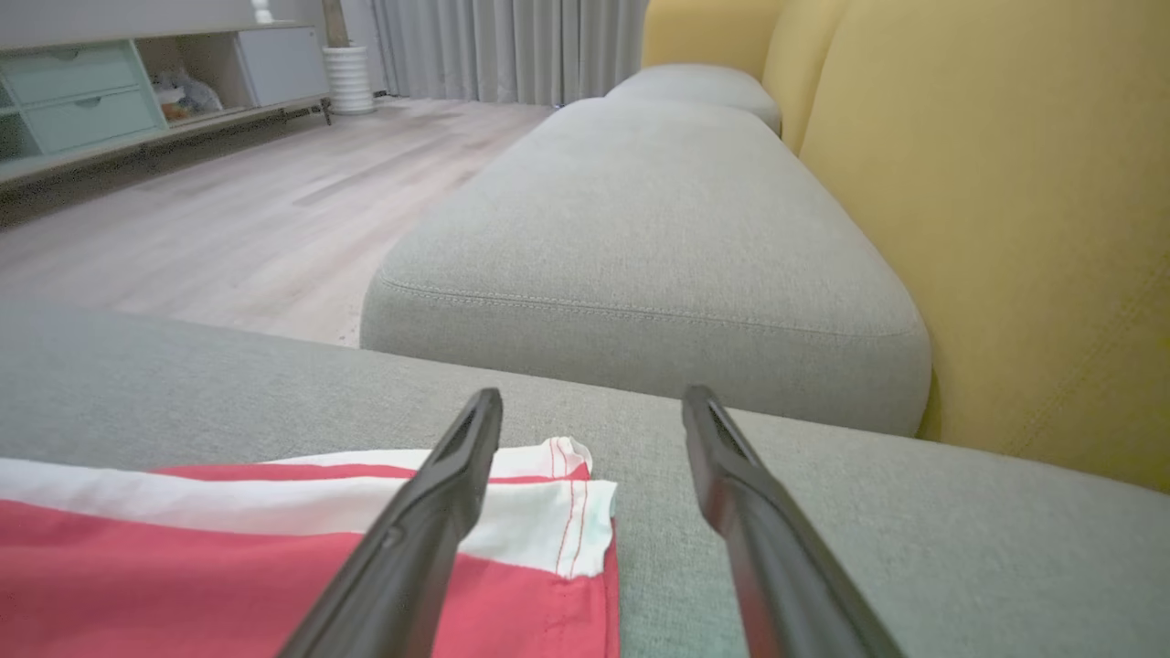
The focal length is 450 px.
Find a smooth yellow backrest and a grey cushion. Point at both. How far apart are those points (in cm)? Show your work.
Smooth yellow backrest: pixel (984, 149), depth ≈ 41.1 cm
Grey cushion: pixel (643, 261), depth ≈ 43.0 cm
Offset across the image ≈ 34.0 cm
Depth offset = 43.0 − 41.1 = 1.9 cm
Distance = √(offset across the image² + depth offset²) = √(34.0² + 1.9²) = 34.1 cm
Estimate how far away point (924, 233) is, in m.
0.491
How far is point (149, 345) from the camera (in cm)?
27.4
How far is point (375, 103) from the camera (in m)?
2.883
